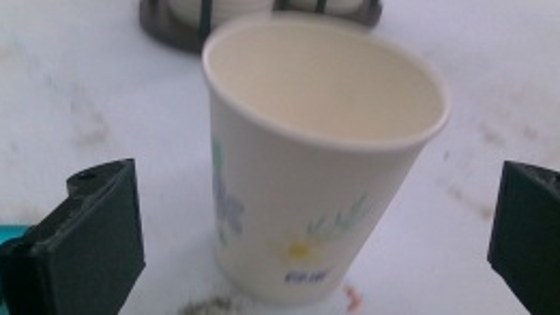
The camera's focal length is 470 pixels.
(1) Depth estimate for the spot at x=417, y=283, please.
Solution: 18.6 centimetres.
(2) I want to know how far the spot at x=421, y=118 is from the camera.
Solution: 14.3 centimetres.
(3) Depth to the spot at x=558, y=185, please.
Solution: 8.9 centimetres.
